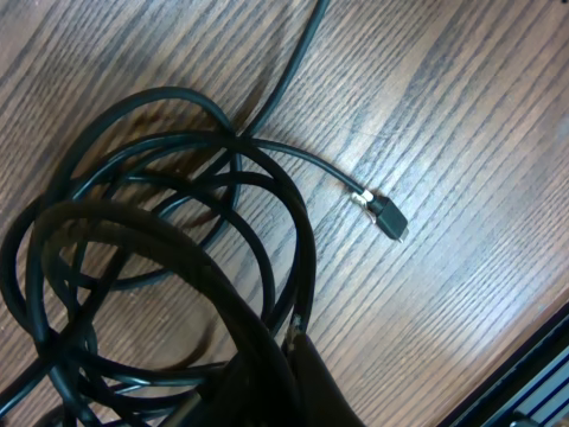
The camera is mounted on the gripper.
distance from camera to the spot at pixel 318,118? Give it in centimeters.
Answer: 16.5
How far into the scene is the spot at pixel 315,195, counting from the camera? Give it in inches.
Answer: 7.1
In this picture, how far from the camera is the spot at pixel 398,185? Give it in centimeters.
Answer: 18.8
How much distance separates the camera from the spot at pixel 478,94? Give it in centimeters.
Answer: 17.7
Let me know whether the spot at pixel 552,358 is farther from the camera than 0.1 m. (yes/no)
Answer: yes
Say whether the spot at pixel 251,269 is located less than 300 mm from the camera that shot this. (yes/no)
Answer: yes
